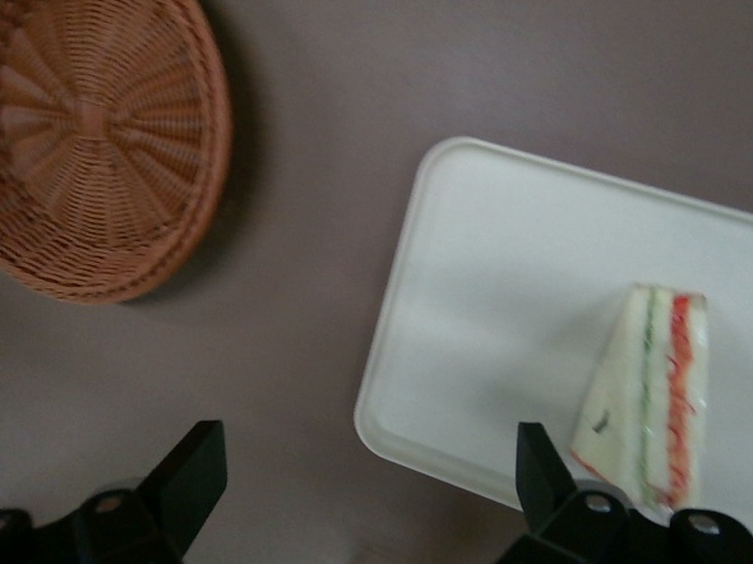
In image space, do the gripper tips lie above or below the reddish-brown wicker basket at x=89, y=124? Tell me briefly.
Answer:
The gripper tips appear below the reddish-brown wicker basket at x=89, y=124 in the photo.
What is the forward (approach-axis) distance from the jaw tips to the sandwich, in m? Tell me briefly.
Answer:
0.144 metres or so.
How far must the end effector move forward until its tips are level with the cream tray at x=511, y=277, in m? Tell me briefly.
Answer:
0.211 metres along the approach axis.
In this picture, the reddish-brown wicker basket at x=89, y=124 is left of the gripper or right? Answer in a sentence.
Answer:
Pretty sure it's left.
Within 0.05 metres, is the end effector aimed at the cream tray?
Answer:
No
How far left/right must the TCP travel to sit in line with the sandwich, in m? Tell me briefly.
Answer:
About 0.162 metres to the right, I think.
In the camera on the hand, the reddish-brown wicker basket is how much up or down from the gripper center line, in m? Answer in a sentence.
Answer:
It's 0.131 metres up.
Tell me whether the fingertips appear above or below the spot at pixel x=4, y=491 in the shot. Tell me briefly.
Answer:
The fingertips appear above the spot at pixel x=4, y=491 in the shot.
